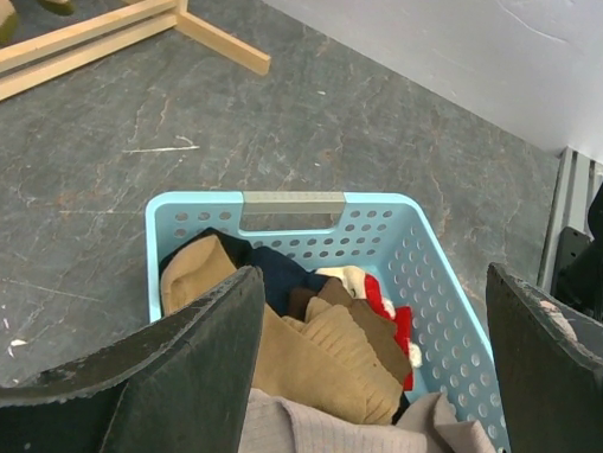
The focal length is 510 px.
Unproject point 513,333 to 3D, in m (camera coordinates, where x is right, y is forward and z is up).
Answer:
(0.049, 0.112, -0.025)

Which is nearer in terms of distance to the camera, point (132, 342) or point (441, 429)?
point (132, 342)

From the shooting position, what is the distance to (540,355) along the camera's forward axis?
3.67 inches

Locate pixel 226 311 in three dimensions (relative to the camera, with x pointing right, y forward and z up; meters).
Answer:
(-0.016, 0.117, -0.019)

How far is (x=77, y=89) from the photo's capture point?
546 mm

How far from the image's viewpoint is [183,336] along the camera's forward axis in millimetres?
98

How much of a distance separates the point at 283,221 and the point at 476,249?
0.234 m

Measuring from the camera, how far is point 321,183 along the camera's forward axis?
1.760 feet

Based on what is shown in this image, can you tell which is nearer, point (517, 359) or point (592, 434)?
point (592, 434)

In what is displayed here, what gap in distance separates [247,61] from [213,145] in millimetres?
166

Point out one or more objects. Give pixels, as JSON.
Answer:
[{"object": "light blue mesh basket", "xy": [397, 241]}]

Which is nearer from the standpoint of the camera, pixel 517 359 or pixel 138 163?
pixel 517 359

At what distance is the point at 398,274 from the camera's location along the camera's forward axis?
436 mm

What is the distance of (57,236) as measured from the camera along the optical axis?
423 mm

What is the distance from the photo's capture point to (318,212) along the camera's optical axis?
420mm

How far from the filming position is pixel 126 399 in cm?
7.3

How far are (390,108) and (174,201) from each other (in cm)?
39.9

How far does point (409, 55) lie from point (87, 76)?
0.442 metres
